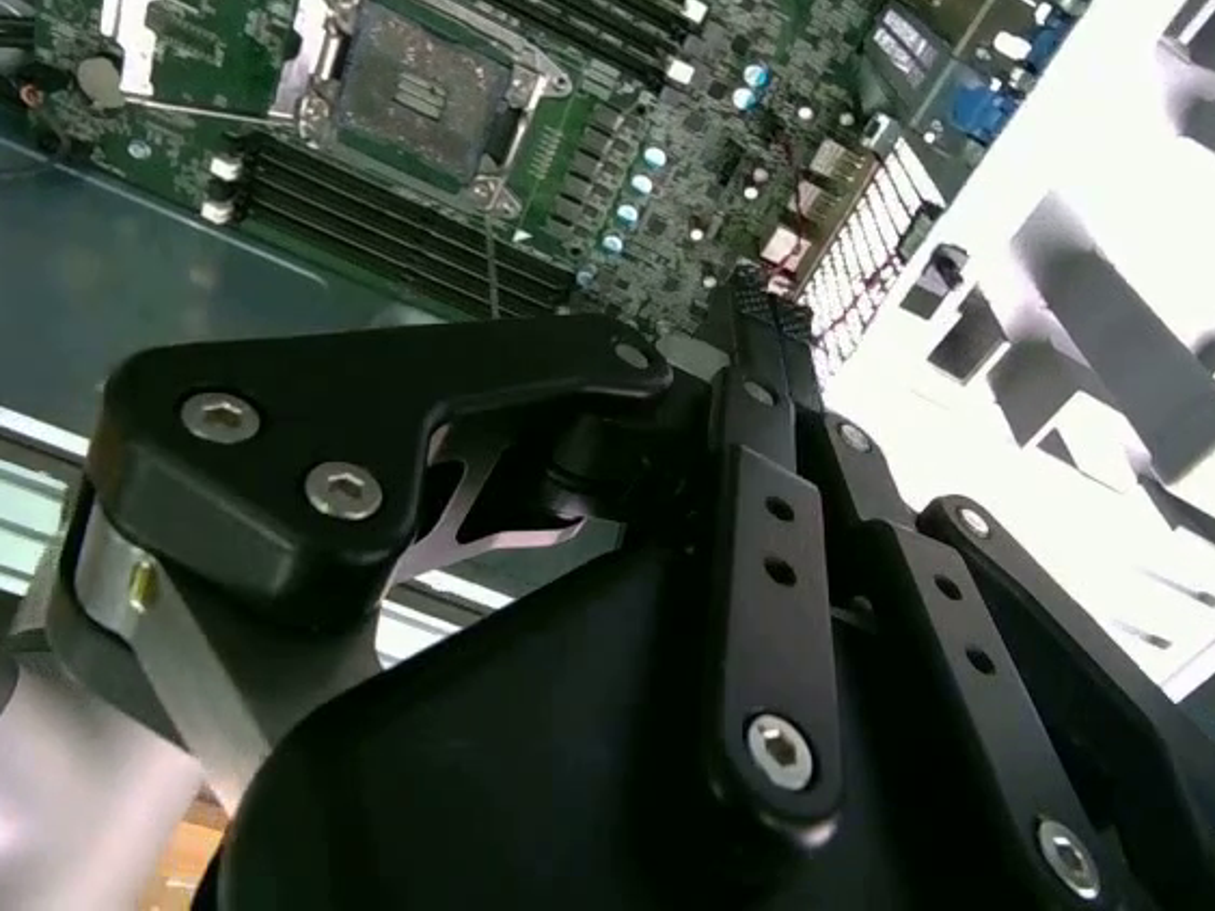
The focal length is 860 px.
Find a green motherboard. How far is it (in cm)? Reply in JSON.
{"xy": [490, 96], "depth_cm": 33.1}
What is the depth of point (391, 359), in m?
0.091
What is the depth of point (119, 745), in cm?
39.4
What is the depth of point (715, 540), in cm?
8.4
